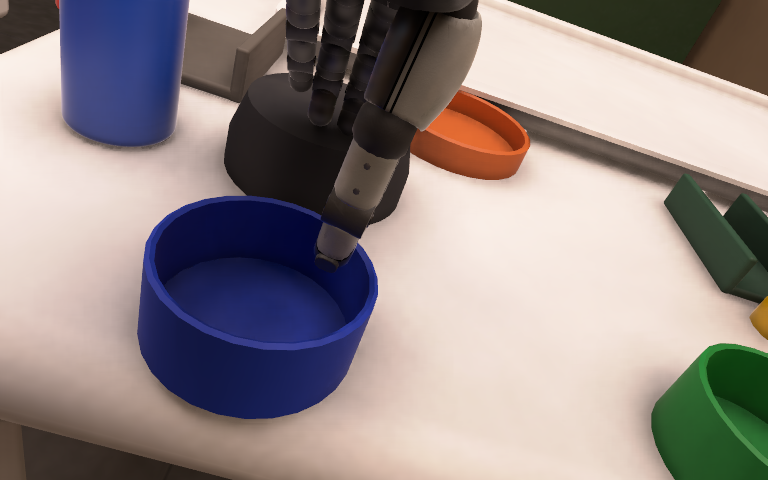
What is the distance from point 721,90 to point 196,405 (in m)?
0.918

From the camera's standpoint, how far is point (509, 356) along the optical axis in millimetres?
233

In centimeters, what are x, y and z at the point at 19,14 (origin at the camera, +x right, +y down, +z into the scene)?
(-139.3, -86.2, 213.7)

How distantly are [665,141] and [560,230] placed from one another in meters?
0.275

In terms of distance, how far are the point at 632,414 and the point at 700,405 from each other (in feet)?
0.103

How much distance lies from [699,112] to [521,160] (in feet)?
1.470

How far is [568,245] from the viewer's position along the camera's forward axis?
0.328m

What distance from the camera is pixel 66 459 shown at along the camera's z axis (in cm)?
90.5

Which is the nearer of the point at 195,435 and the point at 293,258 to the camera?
the point at 195,435

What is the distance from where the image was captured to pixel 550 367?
0.236m

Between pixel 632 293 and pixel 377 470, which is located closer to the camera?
pixel 377 470

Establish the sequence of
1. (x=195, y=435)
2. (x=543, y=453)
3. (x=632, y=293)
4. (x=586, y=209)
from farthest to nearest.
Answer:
(x=586, y=209)
(x=632, y=293)
(x=543, y=453)
(x=195, y=435)

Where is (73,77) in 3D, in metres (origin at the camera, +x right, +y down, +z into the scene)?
(-0.137, -0.072, 0.246)

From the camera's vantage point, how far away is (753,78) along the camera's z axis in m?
2.017

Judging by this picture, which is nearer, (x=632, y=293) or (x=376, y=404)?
(x=376, y=404)

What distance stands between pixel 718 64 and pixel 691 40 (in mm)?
190

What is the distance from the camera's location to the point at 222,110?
0.329 meters

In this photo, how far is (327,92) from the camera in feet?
0.798

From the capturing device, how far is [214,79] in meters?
0.340

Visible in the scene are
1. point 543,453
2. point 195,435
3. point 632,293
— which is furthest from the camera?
point 632,293

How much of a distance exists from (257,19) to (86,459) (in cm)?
79.5

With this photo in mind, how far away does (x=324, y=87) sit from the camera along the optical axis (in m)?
0.243

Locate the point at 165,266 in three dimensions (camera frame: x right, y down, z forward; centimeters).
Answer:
(-7.6, 0.9, 19.5)
